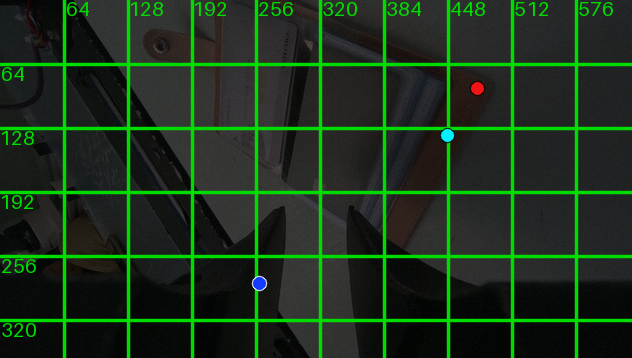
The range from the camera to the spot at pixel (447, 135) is 13.6 cm.
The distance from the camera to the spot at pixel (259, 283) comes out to 8.0 cm.
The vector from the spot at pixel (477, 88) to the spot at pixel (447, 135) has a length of 2.2 cm.
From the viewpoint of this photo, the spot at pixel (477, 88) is 12.2 cm away.
